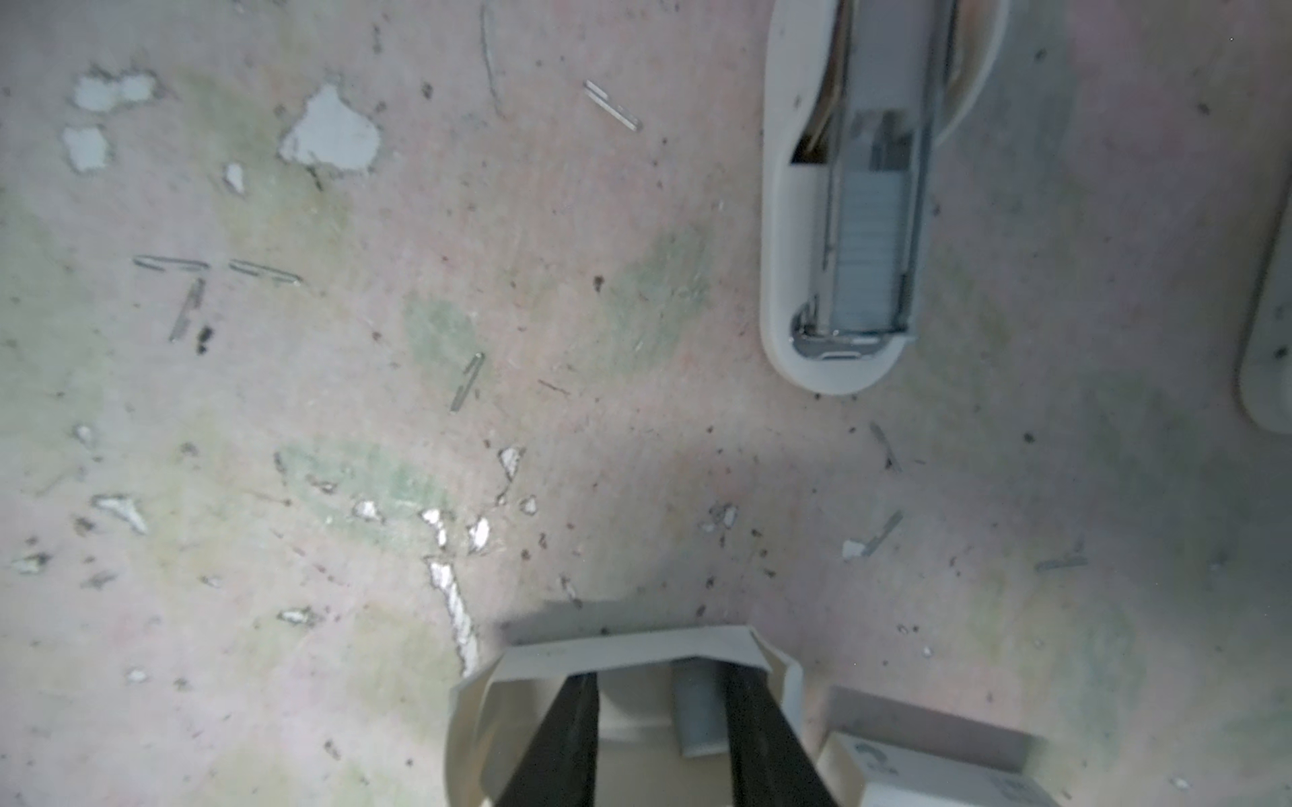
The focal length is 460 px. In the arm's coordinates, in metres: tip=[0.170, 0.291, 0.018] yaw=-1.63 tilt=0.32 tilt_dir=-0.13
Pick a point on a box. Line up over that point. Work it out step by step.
Box: pixel (872, 775)
Going straight down, the gripper lands at: (650, 658)
Gap right in the image ≈ 0.046 m
Gap up in the image ≈ -0.019 m
Image right, in the arm's axes = (cos(yaw), sin(yaw)) = (cos(-1.63), sin(-1.63)) = (-0.059, -0.998)
Image up, in the arm's axes = (-sin(yaw), cos(yaw)) = (0.998, -0.059)
Move = gap right · image right + gap up · image up = 0.046 · (-0.059, -0.998) + (-0.019) · (0.998, -0.059) = (-0.022, -0.045) m
Goal = tip + move = (0.170, 0.291) + (-0.022, -0.045) = (0.148, 0.246) m
Distance to move = √((-0.022)² + (-0.045)²) = 0.050 m
Lined up before moving (within 0.02 m)? 0.050 ≥ 0.02, so no
